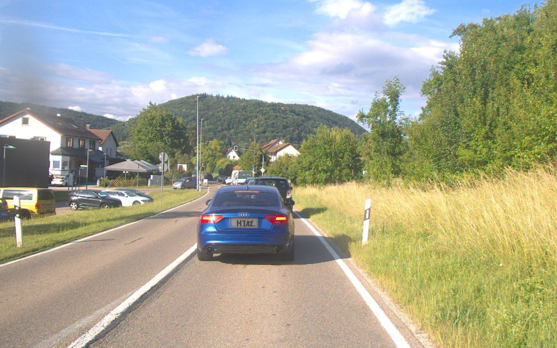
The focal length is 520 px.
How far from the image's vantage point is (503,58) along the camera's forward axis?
21.1m

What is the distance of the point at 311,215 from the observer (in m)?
21.5

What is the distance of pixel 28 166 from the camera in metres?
52.1

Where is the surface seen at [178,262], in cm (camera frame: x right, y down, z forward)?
(-181, 154, 957)

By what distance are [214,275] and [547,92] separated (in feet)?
32.1

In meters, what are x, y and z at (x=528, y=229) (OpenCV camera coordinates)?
(3.65, 0.77, 7.50)

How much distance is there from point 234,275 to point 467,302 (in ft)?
12.6

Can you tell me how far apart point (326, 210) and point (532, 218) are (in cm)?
1425

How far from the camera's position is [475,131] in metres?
17.0

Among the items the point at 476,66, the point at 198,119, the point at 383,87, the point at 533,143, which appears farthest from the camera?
the point at 198,119

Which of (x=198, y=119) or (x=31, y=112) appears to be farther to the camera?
(x=31, y=112)

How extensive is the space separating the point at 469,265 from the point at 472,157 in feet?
31.3

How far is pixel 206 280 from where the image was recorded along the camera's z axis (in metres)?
7.94

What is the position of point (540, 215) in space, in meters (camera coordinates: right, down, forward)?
(3.84, 0.58, 7.53)

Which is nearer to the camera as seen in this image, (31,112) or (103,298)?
(103,298)

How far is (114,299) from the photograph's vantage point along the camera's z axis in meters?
6.65

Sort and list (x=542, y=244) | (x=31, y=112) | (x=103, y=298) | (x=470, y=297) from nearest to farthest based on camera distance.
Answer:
(x=470, y=297)
(x=103, y=298)
(x=542, y=244)
(x=31, y=112)

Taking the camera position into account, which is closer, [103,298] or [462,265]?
[103,298]

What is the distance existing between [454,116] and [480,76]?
1.65m

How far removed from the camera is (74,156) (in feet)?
259

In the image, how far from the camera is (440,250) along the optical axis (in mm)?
9100

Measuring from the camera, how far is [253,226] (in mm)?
9127

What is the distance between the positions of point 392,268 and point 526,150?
6968mm
